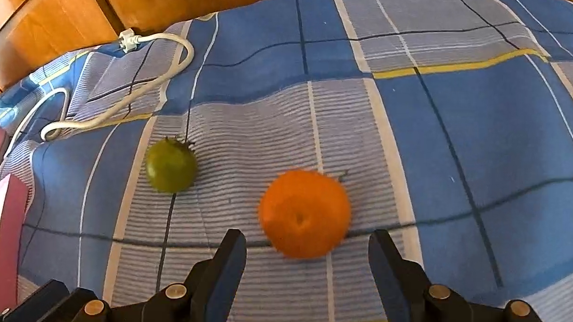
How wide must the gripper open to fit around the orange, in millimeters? 39 mm.
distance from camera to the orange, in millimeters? 114 mm.
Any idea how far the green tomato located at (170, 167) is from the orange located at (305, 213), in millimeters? 88 mm.
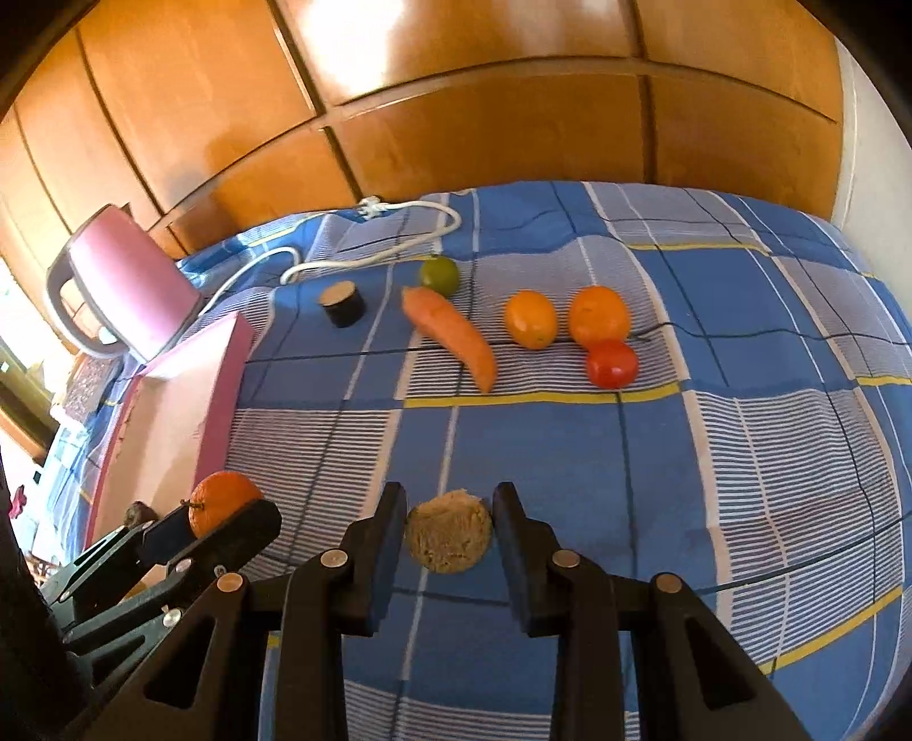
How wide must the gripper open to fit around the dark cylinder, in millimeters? 32 mm.
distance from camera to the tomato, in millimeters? 172 mm.
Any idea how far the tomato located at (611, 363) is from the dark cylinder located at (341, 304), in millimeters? 202 mm.
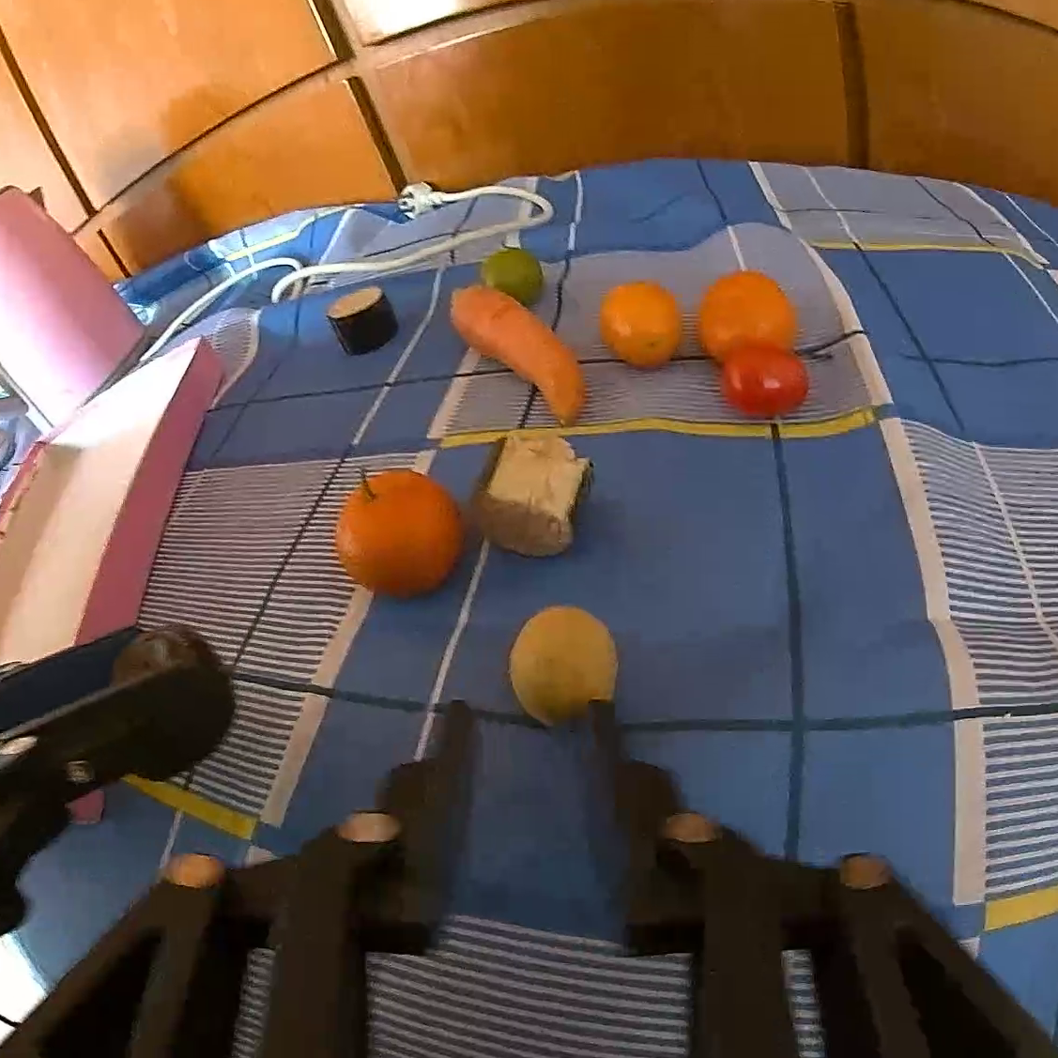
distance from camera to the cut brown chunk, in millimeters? 156 mm.
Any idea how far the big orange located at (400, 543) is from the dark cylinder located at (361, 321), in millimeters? 175 mm.
